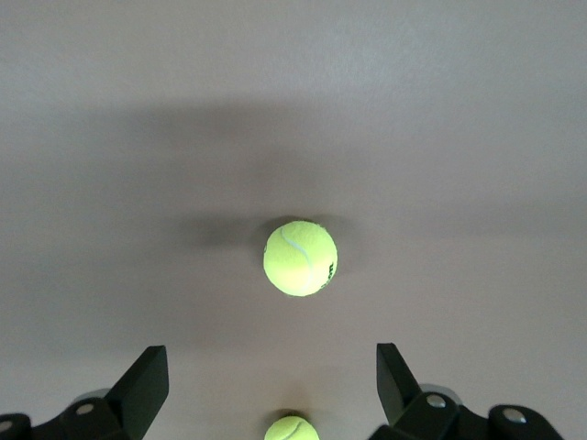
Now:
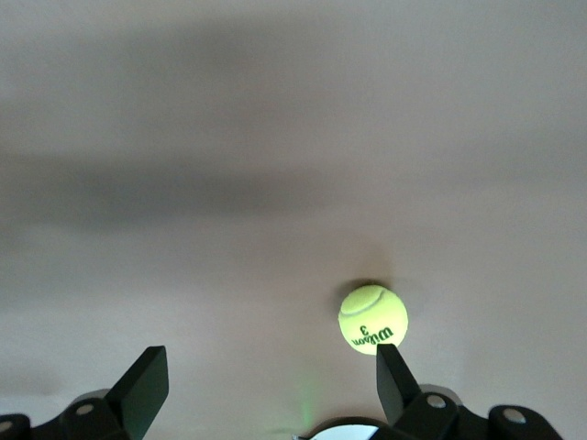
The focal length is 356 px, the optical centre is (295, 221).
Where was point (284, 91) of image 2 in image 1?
[221, 268]
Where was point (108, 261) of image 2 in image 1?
[63, 386]
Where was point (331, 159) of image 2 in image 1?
[257, 315]
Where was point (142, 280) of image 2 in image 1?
hidden
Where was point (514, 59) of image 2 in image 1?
[382, 258]
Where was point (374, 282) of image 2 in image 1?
[295, 412]
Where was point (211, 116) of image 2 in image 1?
[165, 281]
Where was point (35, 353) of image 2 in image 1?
out of view
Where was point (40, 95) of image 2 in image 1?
[34, 258]
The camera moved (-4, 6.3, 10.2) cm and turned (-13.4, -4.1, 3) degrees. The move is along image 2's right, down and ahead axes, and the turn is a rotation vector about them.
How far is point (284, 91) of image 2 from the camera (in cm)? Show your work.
In image 1: (221, 268)
Lens distortion: small
Without the rotation = (221, 268) rotated by (13.4, 4.1, -3) degrees = (248, 187)
Shift in y = 187 − 91 = 96 px
Pixels from centre = 187 − 221 = -34 px
Depth = (focal length × move down − pixels from centre × move ahead) ÷ shift = (356 × 6.3 − (-34) × 10.2) ÷ 96 = (2242.8 − (-346.8)) ÷ 96 = 2589.6 ÷ 96 = 27.0 cm
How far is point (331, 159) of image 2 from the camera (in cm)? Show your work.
In image 1: (257, 315)
Lens distortion: small
Without the rotation = (257, 315) rotated by (13.4, 4.1, -3) degrees = (286, 231)
Shift in y = 231 − 159 = 72 px
Pixels from centre = 231 − 221 = 10 px
Depth = (focal length × move down − pixels from centre × move ahead) ÷ shift = (356 × 6.3 − 10 × 10.2) ÷ 72 = (2242.8 − 102) ÷ 72 = 2140.8 ÷ 72 = 29.7 cm
